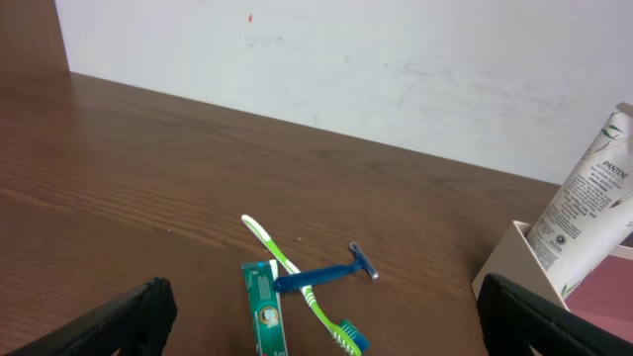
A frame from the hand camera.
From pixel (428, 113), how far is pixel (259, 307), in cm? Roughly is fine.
~46 cm.
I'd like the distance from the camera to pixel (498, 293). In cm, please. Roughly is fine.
~8 cm.
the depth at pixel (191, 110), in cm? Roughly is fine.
~59 cm.
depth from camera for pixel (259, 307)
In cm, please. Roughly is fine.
~26 cm.
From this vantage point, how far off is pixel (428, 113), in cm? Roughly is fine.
~58 cm.
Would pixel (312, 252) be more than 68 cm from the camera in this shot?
Nope.
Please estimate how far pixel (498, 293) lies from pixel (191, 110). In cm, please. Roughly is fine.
~60 cm.
